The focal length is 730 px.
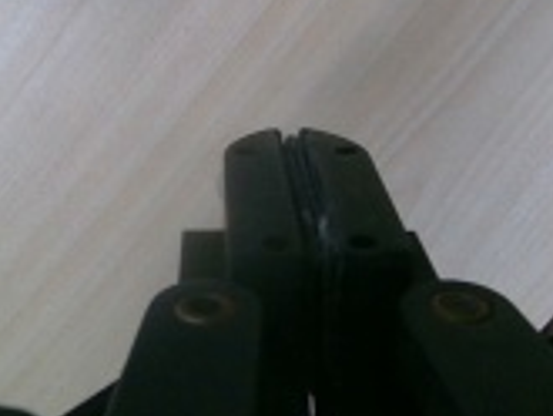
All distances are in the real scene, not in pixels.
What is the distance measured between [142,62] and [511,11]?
119 millimetres

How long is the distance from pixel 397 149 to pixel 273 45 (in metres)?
0.054

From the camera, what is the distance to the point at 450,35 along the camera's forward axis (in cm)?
23.3

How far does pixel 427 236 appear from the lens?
25.2cm

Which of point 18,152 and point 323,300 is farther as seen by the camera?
point 18,152

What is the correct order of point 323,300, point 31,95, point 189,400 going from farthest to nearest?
point 31,95
point 323,300
point 189,400

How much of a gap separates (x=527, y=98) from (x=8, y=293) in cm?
18.2

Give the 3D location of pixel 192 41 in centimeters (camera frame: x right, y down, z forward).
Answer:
(-2.6, -5.2, 22.3)

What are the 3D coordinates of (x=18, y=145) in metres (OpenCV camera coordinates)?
(-0.082, -0.020, 0.224)

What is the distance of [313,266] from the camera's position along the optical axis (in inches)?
3.34

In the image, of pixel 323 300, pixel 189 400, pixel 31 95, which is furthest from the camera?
pixel 31 95

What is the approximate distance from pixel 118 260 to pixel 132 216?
0.016m

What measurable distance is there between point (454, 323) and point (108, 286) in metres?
0.185

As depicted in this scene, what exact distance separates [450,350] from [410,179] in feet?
0.593

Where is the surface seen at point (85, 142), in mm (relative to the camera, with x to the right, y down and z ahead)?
(-61, -21, 227)

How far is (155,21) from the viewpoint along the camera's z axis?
0.720ft

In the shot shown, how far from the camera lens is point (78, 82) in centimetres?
22.1

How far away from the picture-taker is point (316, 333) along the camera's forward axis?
0.086 metres

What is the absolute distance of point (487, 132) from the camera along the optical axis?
0.802 ft

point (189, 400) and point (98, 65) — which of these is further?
point (98, 65)

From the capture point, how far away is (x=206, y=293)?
75 millimetres

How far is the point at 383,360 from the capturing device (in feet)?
0.278

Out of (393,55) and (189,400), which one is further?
(393,55)
